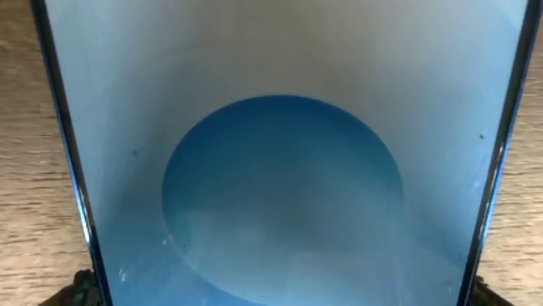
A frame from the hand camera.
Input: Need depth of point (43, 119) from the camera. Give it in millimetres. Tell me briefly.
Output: 117 mm, roughly.
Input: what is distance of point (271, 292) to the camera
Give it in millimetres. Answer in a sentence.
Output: I'd say 84 mm.
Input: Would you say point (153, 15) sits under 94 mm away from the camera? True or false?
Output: True
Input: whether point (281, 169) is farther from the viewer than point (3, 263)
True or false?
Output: False
